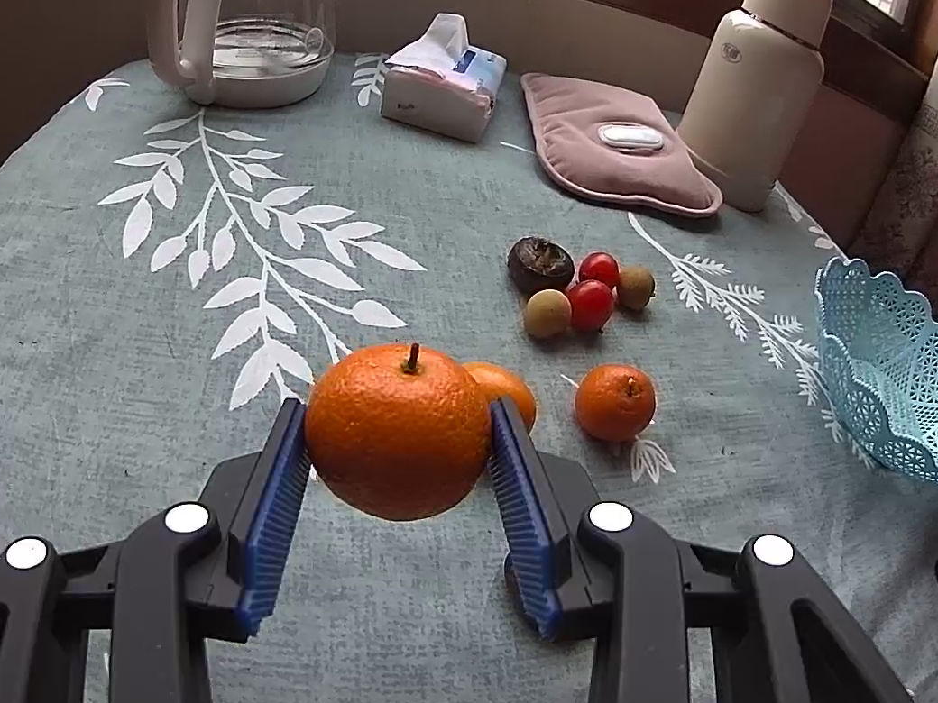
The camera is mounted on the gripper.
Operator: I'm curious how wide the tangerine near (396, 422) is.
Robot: Just about 1.5 inches.
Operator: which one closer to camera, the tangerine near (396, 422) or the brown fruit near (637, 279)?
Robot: The tangerine, it seems.
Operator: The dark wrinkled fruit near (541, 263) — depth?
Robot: Looks like 12.7 inches.
